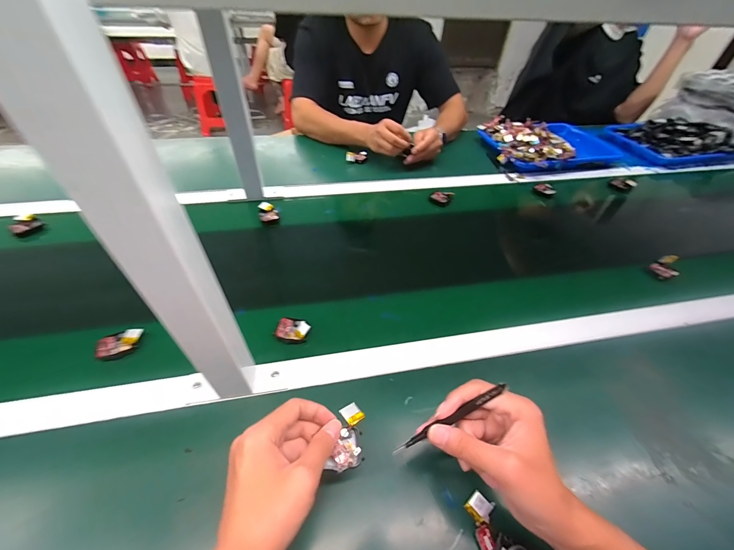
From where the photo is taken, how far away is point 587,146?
0.936m

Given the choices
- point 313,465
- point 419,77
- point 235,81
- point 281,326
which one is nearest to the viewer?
point 313,465

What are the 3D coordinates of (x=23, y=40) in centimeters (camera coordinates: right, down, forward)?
(-14.0, -9.5, 12.6)

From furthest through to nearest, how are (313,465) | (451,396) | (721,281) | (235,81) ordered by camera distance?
(721,281) → (235,81) → (451,396) → (313,465)

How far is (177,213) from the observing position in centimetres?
22.3

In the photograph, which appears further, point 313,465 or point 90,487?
point 90,487

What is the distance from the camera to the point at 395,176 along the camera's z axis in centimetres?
81.1

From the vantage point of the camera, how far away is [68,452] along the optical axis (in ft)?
1.682

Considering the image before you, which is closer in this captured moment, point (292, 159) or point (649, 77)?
point (292, 159)

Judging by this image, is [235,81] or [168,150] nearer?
[235,81]

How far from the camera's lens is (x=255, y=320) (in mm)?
441

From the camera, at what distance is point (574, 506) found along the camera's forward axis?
25.1 cm

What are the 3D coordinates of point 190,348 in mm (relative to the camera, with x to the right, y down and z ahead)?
(-168, 69, 294)

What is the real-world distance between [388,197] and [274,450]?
800 millimetres

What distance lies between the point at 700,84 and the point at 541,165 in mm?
743

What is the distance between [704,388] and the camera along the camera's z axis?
0.483m

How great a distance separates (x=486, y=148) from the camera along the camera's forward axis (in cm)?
87.2

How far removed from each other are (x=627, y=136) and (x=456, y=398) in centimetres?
110.5

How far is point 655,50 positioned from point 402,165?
895 millimetres

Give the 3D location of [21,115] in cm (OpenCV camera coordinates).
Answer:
(-15.7, -7.3, 14.1)

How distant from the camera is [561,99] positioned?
3.757ft

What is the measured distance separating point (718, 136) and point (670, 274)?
745mm

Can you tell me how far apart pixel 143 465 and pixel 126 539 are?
0.114 m
